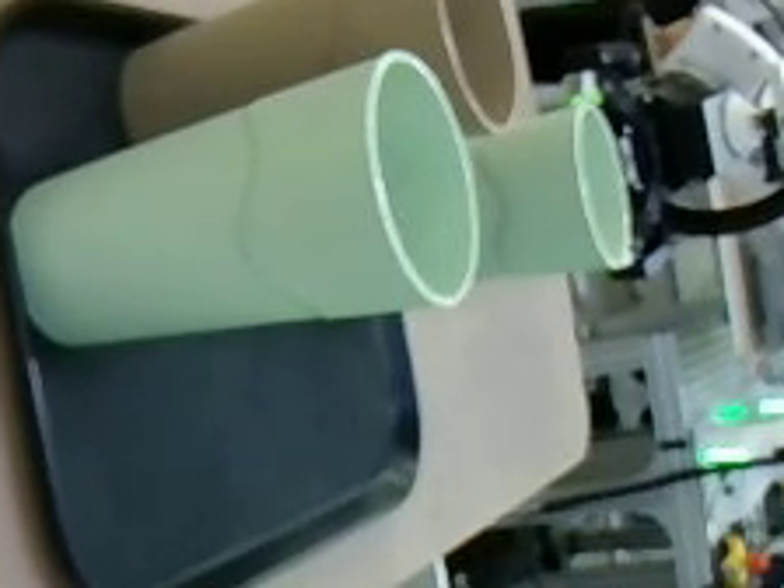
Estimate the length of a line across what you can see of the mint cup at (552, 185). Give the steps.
Actual size: about 8.0 cm
Opposite edges: (548, 114), (558, 275)
Size in pixels = sqrt((558 - 548)^2 + (275 - 114)^2) = 161 px
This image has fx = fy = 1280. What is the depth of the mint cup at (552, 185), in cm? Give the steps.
Depth = focal length * actual size / size in pixels = 1280 * 8.0 / 161 = 63.6 cm
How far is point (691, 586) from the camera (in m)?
2.294
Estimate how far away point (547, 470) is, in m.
0.989
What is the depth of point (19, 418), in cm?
46.4
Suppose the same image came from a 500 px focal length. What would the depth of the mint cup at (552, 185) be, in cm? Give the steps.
Depth = focal length * actual size / size in pixels = 500 * 8.0 / 161 = 24.8 cm
